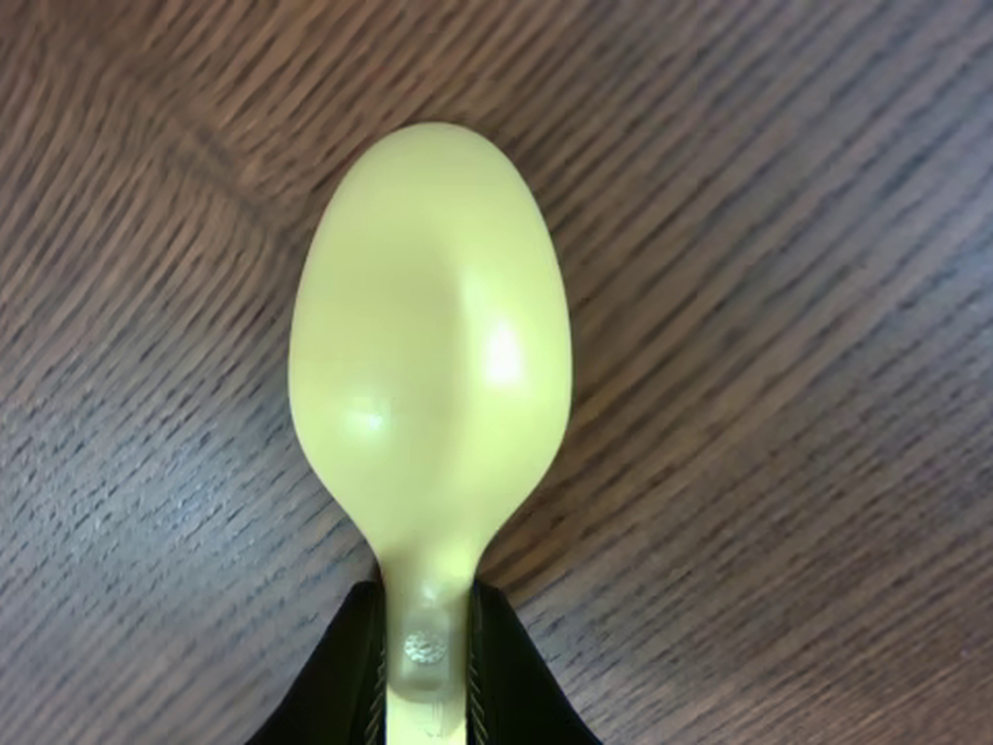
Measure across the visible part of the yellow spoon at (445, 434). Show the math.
Real size ≈ 3.4 cm
Edge pixels: (298, 434), (561, 434)
Size in the image = 561 - 298 = 263 px
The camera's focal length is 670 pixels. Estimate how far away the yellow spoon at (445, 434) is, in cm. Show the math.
Depth = focal length · real size / size in the image = 670 · 3.4 / 263 = 8.7 cm
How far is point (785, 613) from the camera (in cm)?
9.3
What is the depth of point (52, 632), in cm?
10.4
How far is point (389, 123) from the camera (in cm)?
8.0
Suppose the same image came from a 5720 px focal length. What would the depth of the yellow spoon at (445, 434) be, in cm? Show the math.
Depth = focal length · real size / size in the image = 5720 · 3.4 / 263 = 73.9 cm
